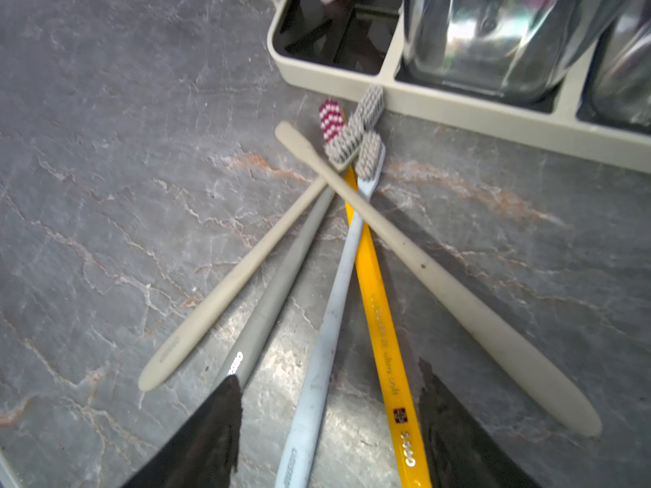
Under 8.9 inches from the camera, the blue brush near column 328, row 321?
Yes.
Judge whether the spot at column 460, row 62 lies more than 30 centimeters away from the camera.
No.
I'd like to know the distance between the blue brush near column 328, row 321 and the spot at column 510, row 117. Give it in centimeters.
Roughly 12 centimeters in a straight line.
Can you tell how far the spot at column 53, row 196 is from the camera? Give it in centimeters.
Maybe 20 centimeters.
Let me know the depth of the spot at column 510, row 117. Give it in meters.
0.12 meters, roughly.
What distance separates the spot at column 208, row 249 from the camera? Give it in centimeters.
It's 17 centimeters away.
